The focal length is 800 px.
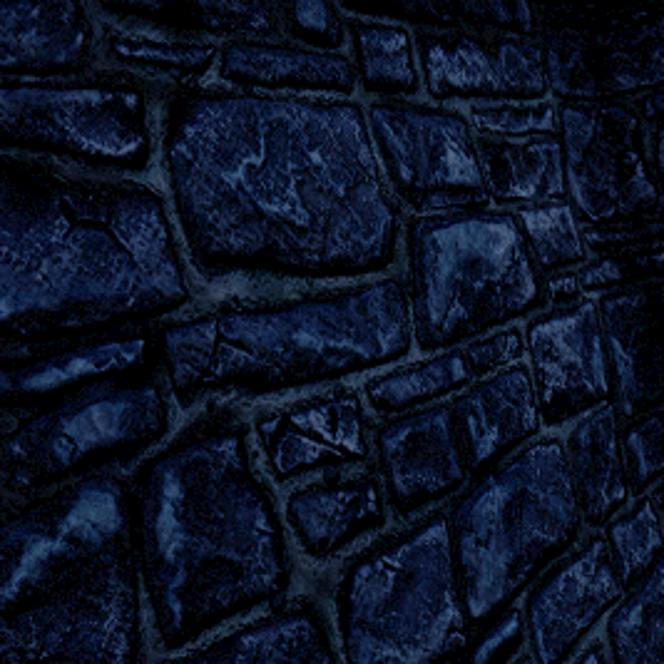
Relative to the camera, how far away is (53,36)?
2575 mm

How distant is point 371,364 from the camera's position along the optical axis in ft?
11.6

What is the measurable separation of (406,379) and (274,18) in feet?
5.62

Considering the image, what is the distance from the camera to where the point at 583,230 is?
5116mm

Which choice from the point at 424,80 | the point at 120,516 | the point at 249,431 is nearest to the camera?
the point at 120,516

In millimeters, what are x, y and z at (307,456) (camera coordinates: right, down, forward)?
(-93, 462, 3201)

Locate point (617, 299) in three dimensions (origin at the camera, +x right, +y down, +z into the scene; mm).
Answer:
(1930, -240, 5338)

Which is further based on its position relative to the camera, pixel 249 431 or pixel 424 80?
pixel 424 80

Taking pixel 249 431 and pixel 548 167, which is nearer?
pixel 249 431

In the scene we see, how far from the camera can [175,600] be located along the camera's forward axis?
8.97ft

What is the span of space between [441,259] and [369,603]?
1.61m

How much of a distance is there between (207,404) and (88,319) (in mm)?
540

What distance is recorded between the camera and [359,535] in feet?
11.0

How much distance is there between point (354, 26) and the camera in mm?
3698

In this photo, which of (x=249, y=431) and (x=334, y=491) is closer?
(x=249, y=431)

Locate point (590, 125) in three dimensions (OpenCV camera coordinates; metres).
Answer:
(1.79, -1.44, 5.32)

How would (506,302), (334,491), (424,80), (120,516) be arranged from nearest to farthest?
(120,516) < (334,491) < (424,80) < (506,302)

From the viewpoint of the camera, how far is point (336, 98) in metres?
3.55

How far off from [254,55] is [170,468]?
1676 millimetres

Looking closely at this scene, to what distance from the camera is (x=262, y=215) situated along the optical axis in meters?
3.16

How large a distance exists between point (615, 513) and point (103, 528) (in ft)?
11.1

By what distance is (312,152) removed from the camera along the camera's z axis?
3.40m

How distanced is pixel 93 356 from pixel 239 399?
23.9 inches
